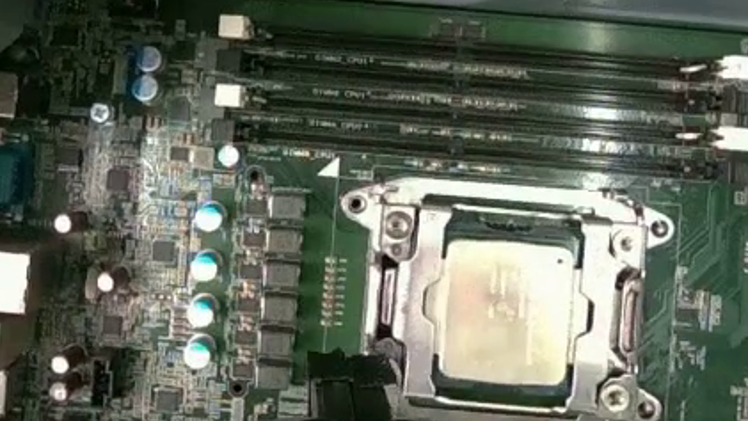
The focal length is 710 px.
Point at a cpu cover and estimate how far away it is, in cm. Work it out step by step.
Location: (400, 279)
Opposite edges: (368, 298), (641, 319)
Apparent size = √((641 − 368)² + (319 − 298)²) = 274 px
True size ≈ 8.5 cm
Depth = focal length × true size / apparent size = 710 × 8.5 / 274 = 22.0 cm
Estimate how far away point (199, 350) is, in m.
0.21
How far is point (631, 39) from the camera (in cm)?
21.7
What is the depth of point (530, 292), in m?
0.21
